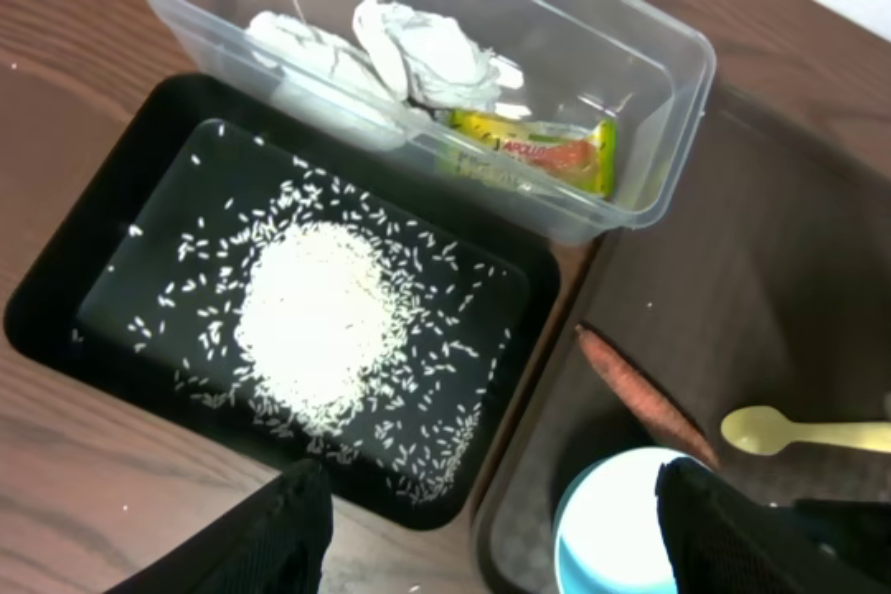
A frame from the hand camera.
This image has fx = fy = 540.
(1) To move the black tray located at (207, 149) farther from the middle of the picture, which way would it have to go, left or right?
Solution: left
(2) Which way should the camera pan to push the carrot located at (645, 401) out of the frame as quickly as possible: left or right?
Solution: left
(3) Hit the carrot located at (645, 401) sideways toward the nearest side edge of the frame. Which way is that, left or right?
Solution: right
